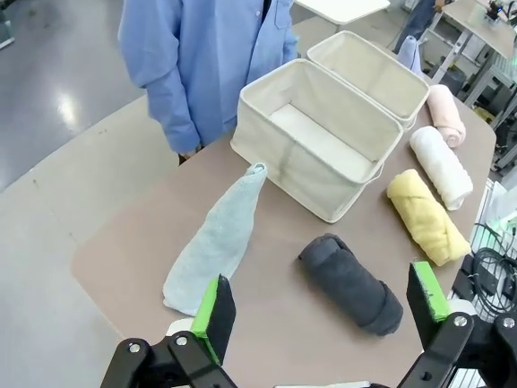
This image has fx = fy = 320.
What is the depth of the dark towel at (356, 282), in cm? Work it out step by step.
True span ≈ 7.4 cm
Opposite edges: (336, 303), (368, 271)
Span in the image = sqrt((368 - 336)^2 + (303 - 271)^2) = 45 px
Distance = focal length * true span / span in the image = 320 * 7.4 / 45 = 52.6 cm
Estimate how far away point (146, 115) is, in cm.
178.4
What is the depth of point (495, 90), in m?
2.813
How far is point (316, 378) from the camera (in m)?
0.463
